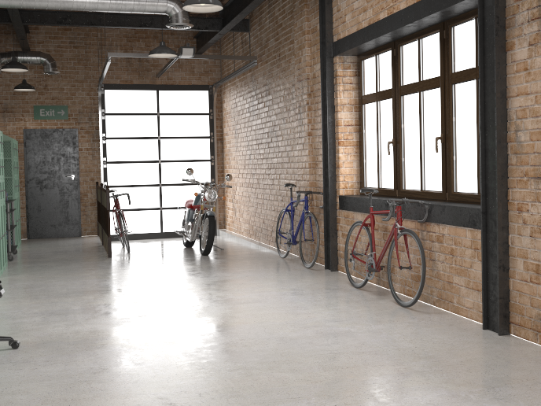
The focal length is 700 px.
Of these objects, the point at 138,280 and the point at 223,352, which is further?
the point at 138,280

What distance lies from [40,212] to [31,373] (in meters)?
9.40

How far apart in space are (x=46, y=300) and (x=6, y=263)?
9.58 ft

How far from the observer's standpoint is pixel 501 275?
16.7ft

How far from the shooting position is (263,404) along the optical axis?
3777 millimetres

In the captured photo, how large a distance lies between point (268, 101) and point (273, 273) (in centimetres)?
361

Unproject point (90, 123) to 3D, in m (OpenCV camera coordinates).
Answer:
(-3.51, -1.55, 13.63)

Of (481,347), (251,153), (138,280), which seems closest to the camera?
(481,347)

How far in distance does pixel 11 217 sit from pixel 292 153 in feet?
16.9

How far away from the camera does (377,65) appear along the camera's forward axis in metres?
7.74

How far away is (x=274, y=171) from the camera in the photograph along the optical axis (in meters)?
10.8

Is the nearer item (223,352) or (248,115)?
(223,352)

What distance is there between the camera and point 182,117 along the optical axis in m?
14.1

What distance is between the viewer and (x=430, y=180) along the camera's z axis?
264 inches

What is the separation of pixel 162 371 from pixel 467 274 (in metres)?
2.63

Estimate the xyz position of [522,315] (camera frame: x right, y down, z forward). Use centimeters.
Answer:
(180, 80, 497)

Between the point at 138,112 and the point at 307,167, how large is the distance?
19.2 ft

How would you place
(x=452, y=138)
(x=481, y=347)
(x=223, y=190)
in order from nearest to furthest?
(x=481, y=347) < (x=452, y=138) < (x=223, y=190)

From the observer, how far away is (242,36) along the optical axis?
40.6 ft

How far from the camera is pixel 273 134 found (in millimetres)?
10799

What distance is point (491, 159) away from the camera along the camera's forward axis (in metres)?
5.16

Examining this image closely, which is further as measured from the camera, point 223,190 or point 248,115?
point 223,190

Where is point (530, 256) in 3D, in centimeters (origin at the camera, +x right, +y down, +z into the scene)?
(183, 38, 487)
